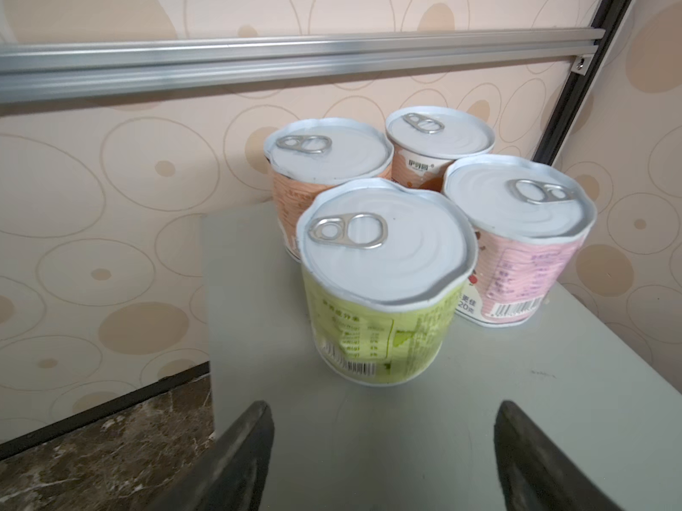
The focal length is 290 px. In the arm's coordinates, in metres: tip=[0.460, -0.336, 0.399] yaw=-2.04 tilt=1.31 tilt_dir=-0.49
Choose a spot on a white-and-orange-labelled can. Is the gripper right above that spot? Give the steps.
White-and-orange-labelled can: pixel (322, 153)
Where the gripper would land: (373, 458)
Gap right in the image ≈ -0.034 m
Gap up in the image ≈ 0.123 m
Image right, in the arm's axes = (cos(yaw), sin(yaw)) = (cos(-2.04), sin(-2.04)) = (-0.452, -0.892)
Image up, in the arm's axes = (-sin(yaw), cos(yaw)) = (0.892, -0.452)
Move = gap right × image right + gap up × image up = -0.034 × (-0.452, -0.892) + 0.123 × (0.892, -0.452) = (0.125, -0.025) m
Goal = tip + move = (0.460, -0.336) + (0.125, -0.025) = (0.585, -0.361) m
Length of the move = √(0.125² + (-0.025)²) = 0.127 m
Lined up (within 0.02 m)? 0.127 ≥ 0.02, so no
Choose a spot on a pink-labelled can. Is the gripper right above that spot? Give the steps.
Pink-labelled can: pixel (529, 210)
Where the gripper would land: (373, 458)
Gap right in the image ≈ 0.071 m
Gap up in the image ≈ 0.081 m
Image right, in the arm's axes = (cos(yaw), sin(yaw)) = (cos(-2.04), sin(-2.04)) = (-0.452, -0.892)
Image up, in the arm's axes = (-sin(yaw), cos(yaw)) = (0.892, -0.452)
Move = gap right × image right + gap up × image up = 0.071 × (-0.452, -0.892) + 0.081 × (0.892, -0.452) = (0.040, -0.100) m
Goal = tip + move = (0.460, -0.336) + (0.040, -0.100) = (0.500, -0.436) m
Length of the move = √(0.040² + (-0.100)²) = 0.108 m
Lined up (within 0.02 m)? 0.108 ≥ 0.02, so no
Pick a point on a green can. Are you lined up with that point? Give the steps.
Green can: pixel (387, 242)
Where the gripper would land: (373, 458)
Gap right in the image ≈ 0.001 m
Gap up in the image ≈ 0.057 m
Image right, in the arm's axes = (cos(yaw), sin(yaw)) = (cos(-2.04), sin(-2.04)) = (-0.452, -0.892)
Image up, in the arm's axes = (-sin(yaw), cos(yaw)) = (0.892, -0.452)
Move = gap right × image right + gap up × image up = 0.001 × (-0.452, -0.892) + 0.057 × (0.892, -0.452) = (0.050, -0.027) m
Goal = tip + move = (0.460, -0.336) + (0.050, -0.027) = (0.510, -0.363) m
Length of the move = √(0.050² + (-0.027)²) = 0.057 m
Lined up (within 0.02 m)? 0.057 ≥ 0.02, so no
